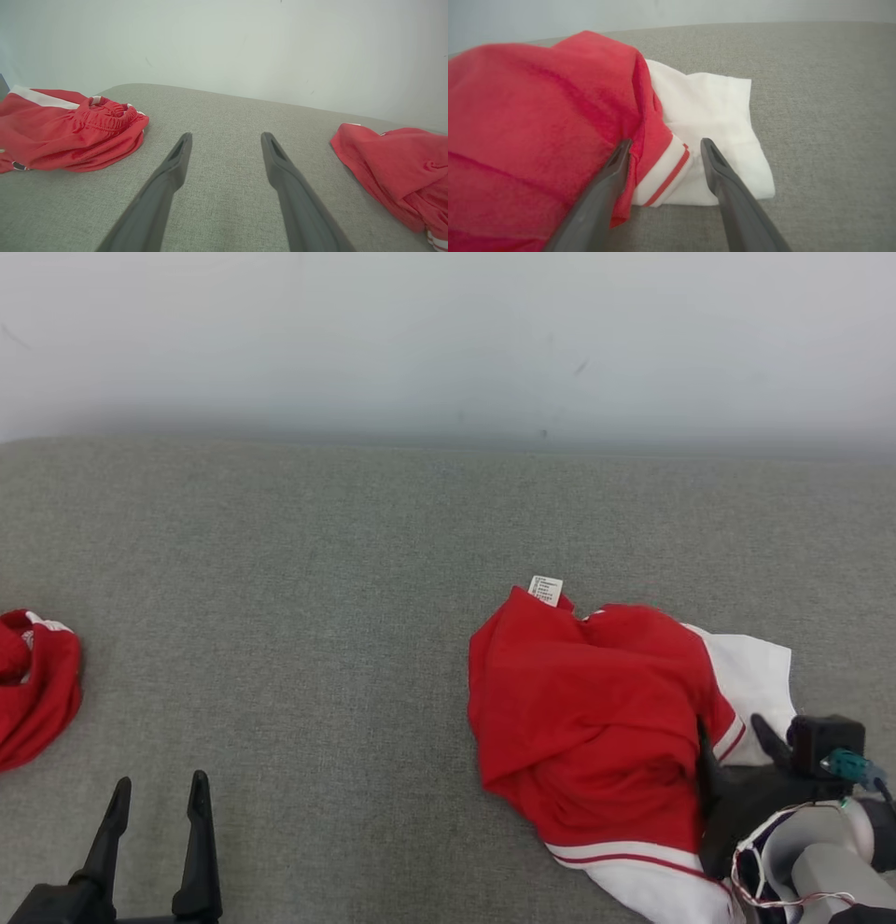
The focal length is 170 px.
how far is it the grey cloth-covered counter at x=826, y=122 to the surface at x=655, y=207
About 141 millimeters.
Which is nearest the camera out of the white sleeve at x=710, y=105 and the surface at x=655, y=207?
The surface at x=655, y=207.
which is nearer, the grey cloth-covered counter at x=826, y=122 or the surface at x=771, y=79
The grey cloth-covered counter at x=826, y=122.
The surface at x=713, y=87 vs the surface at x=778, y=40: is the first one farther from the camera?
No.
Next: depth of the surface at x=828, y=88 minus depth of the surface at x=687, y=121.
About 20 millimeters.
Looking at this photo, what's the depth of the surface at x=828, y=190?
About 101 millimeters.
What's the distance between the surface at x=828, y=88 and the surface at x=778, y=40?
About 100 millimeters.
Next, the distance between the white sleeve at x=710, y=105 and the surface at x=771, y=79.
About 77 millimeters.
